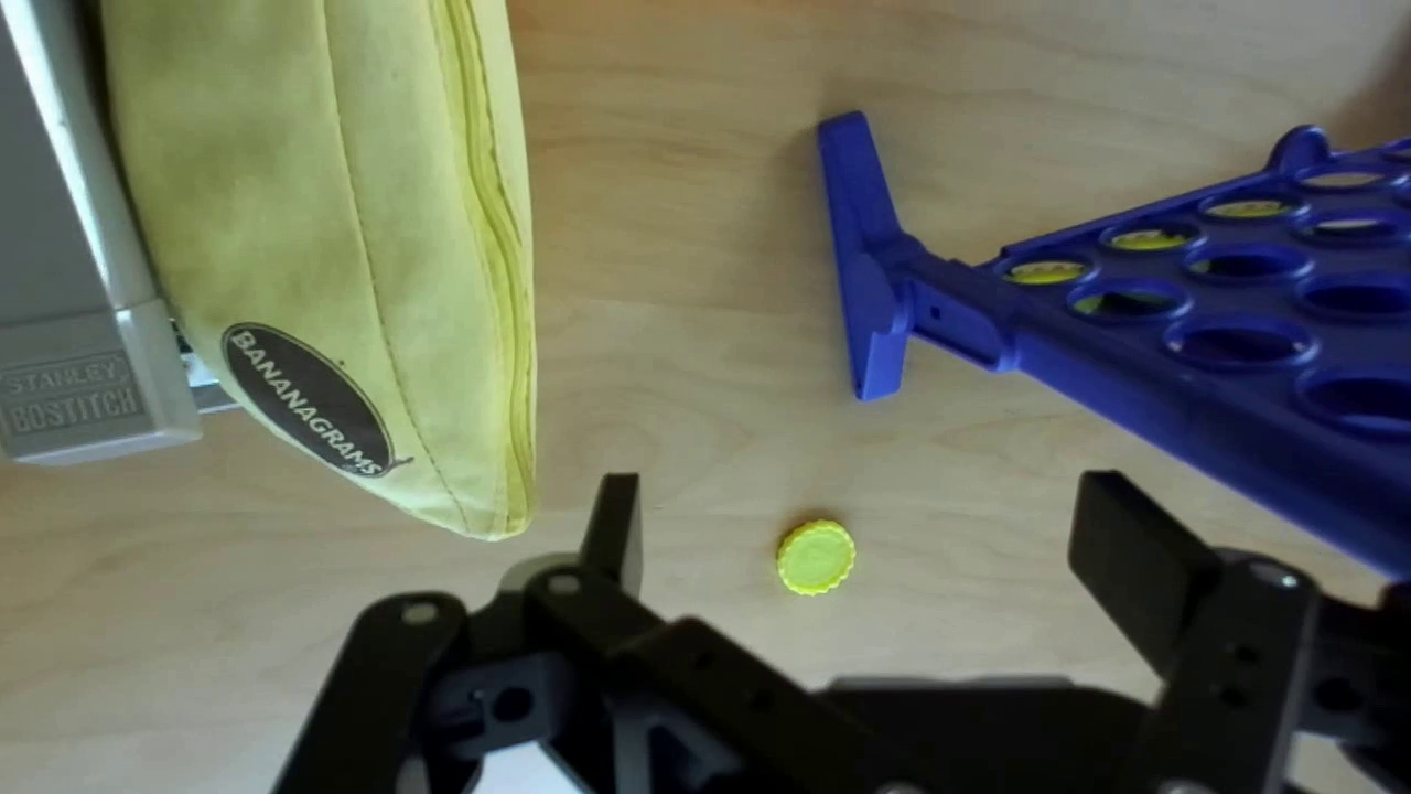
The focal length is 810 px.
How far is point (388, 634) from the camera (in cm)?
10.2
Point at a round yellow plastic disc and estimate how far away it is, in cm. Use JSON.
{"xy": [816, 557], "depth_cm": 31.7}
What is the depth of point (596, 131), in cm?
23.9
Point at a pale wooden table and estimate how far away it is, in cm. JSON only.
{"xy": [684, 277], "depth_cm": 26.4}
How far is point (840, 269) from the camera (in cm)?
26.6
